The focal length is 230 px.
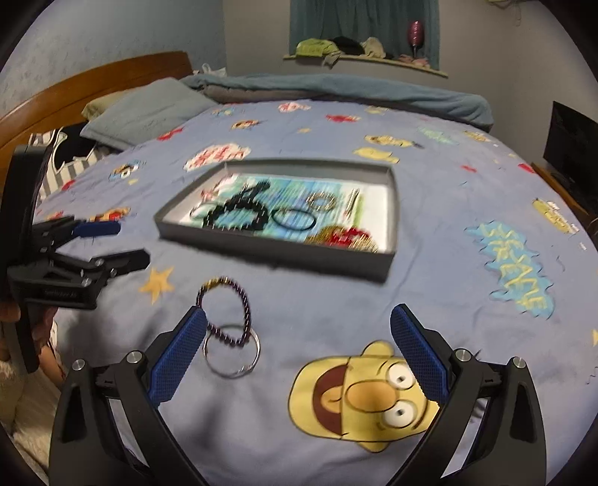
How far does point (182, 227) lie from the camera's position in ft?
0.811

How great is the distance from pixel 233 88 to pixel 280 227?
4.093 ft

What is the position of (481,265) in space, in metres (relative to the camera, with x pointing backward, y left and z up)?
(-0.200, -0.213, -0.024)

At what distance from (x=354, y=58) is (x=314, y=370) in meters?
2.419

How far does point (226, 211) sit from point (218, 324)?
0.177 metres

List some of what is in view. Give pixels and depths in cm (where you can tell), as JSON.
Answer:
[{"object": "silver ring bangle", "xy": [232, 351]}, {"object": "dark purple bead bracelet", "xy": [245, 303]}, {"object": "grey tray", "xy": [269, 249], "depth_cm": 22.0}, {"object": "grey pillow", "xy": [150, 108], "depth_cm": 77.7}, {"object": "wooden headboard", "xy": [93, 82]}]

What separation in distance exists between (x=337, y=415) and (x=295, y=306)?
9.6 cm

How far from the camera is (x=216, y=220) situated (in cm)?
29.9

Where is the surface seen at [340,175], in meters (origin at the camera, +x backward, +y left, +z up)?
(-0.344, -0.070, 0.108)

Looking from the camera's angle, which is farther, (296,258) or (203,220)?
(203,220)

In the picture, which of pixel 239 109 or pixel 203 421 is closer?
pixel 203 421

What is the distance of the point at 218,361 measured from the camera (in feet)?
0.534

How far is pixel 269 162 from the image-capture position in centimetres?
37.0

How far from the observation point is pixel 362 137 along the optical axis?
54.3 cm

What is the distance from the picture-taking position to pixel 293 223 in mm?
279

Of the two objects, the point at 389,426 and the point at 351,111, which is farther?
the point at 351,111

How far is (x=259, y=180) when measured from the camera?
37.6 centimetres

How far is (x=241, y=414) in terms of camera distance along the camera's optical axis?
0.132 meters
